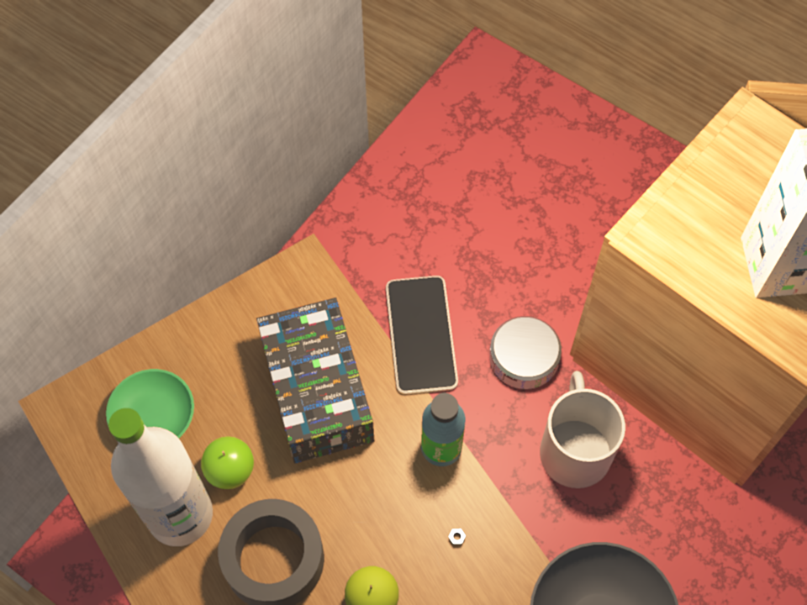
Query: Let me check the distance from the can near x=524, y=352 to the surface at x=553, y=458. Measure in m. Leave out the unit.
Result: 0.14
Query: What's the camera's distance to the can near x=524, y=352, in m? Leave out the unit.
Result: 1.45
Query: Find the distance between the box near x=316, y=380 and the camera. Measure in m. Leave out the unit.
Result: 1.39
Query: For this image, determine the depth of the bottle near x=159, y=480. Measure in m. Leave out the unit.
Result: 1.20
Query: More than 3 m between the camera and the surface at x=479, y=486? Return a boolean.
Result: False
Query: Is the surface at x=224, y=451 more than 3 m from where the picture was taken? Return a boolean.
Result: False
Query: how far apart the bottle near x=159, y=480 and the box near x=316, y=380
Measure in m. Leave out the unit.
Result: 0.25
